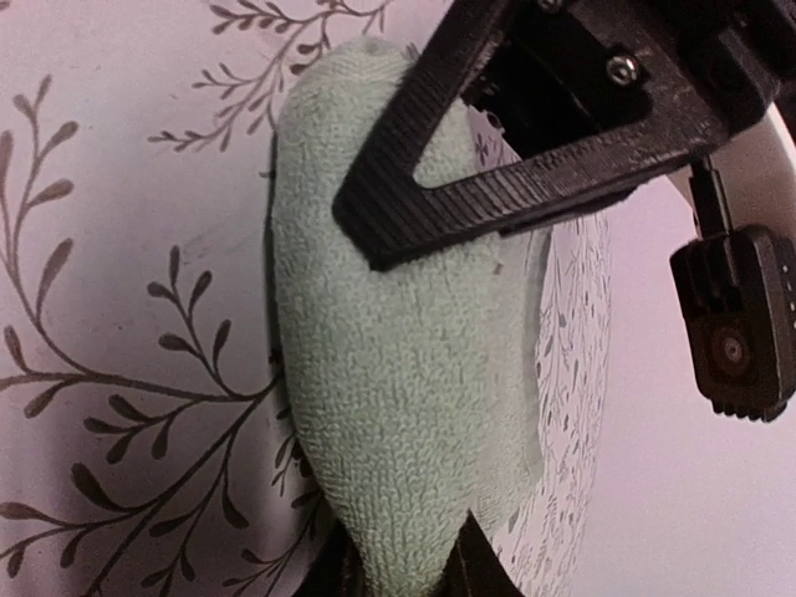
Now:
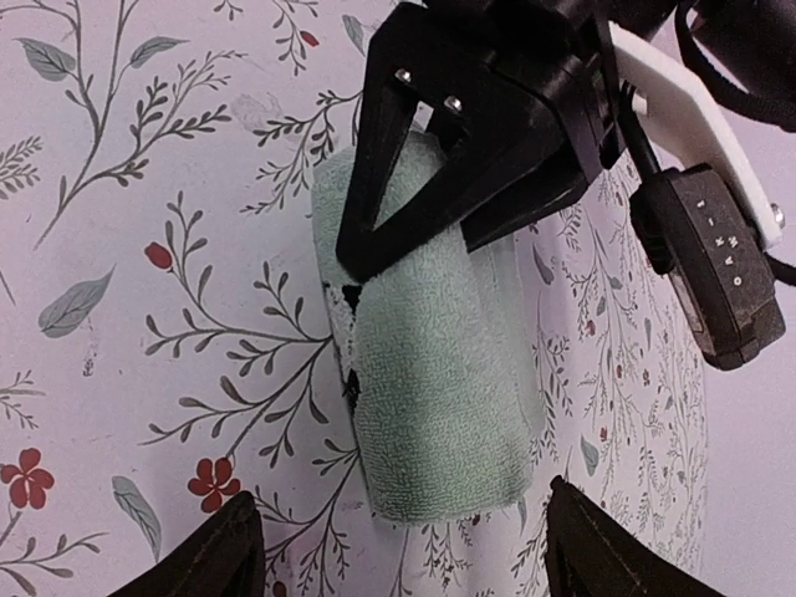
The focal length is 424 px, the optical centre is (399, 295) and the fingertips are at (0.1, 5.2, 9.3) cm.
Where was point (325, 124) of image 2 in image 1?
[320, 36]
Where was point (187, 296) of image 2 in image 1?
[16, 299]
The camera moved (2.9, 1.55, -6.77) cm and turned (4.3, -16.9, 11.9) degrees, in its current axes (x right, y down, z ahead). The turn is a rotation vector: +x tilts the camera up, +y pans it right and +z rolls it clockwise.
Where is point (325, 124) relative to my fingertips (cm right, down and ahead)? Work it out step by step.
Match in image 1: (320, 36)
Lens distortion: too large to triangulate
Depth by eye ≈ 17.8 cm
Right of the camera ≈ -3.3 cm
Down from the camera ≈ -7.6 cm
From the fingertips = (right, down, depth) − fingertips = (-3.3, -7.6, 17.8) − (0.1, 5.2, 9.3) = (-3.4, -12.8, 8.5) cm
Between the fingers? no
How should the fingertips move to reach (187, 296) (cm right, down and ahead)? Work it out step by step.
Match in image 1: (16, 299)
Lens distortion: too large to triangulate
Depth by eye ≈ 13.0 cm
Right of the camera ≈ -7.1 cm
Down from the camera ≈ 0.0 cm
From the fingertips = (right, down, depth) − fingertips = (-7.1, 0.0, 13.0) − (0.1, 5.2, 9.3) = (-7.2, -5.2, 3.7) cm
Between the fingers? no
